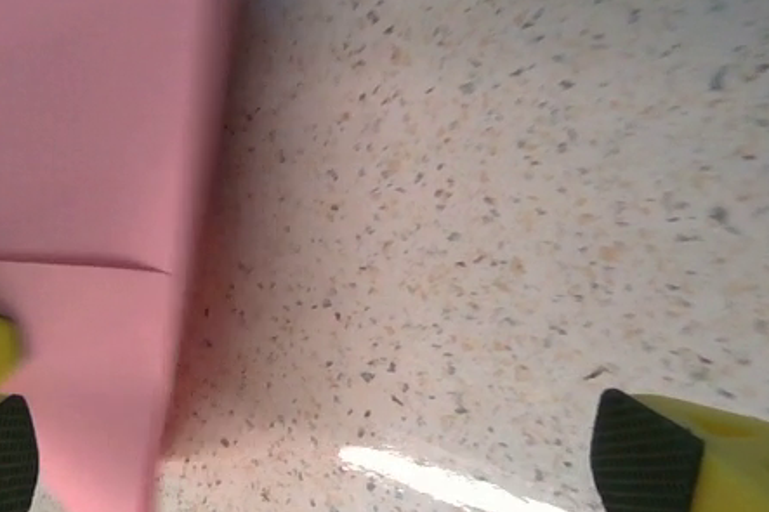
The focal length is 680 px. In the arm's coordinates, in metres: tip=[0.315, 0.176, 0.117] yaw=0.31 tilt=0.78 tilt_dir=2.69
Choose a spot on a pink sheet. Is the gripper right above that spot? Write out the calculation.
Pink sheet: at (23, 92)
Where the gripper would land: (554, 319)
Error right in the image ≈ -0.115 m
Error up in the image ≈ 0.063 m
Image right, in the arm's axes = (cos(yaw), sin(yaw)) = (cos(0.31), sin(0.31)) = (0.952, 0.305)
Image up, in the arm's axes = (-sin(yaw), cos(yaw)) = (-0.305, 0.952)
Move = error right × image right + error up × image up = -0.115 × (0.952, 0.305) + 0.063 × (-0.305, 0.952) = (-0.129, 0.025) m
Goal = tip + move = (0.315, 0.176) + (-0.129, 0.025) = (0.186, 0.201) m
Length of the move = √((-0.129)² + 0.025²) = 0.131 m
Lined up (within 0.02 m)? 0.131 ≥ 0.02, so no
